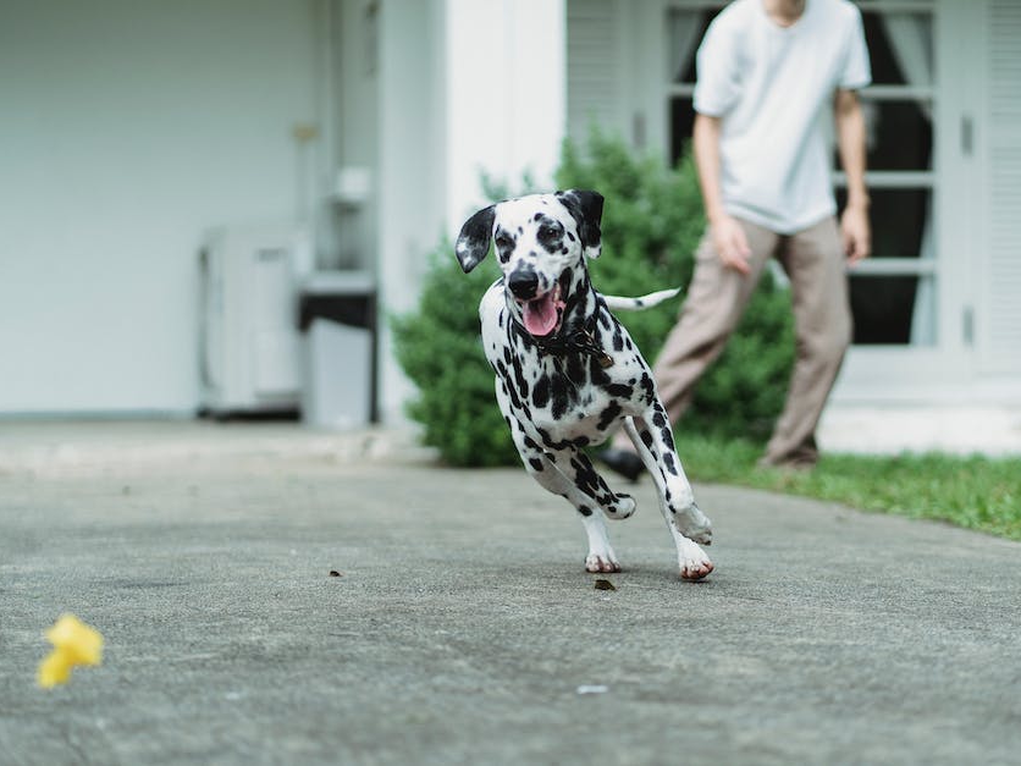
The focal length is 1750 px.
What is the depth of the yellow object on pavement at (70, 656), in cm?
255.5
